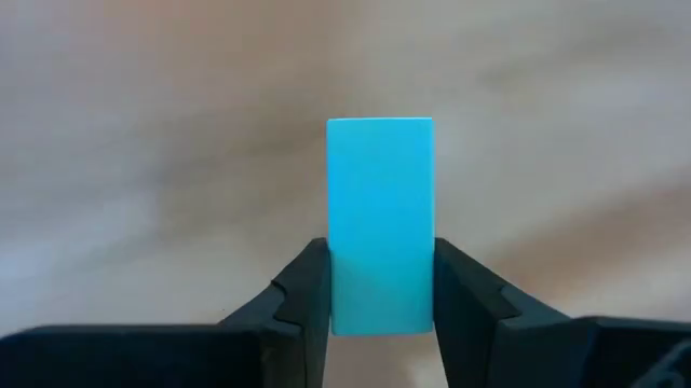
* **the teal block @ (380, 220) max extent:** 6 centimetres
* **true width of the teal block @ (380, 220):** 3 centimetres
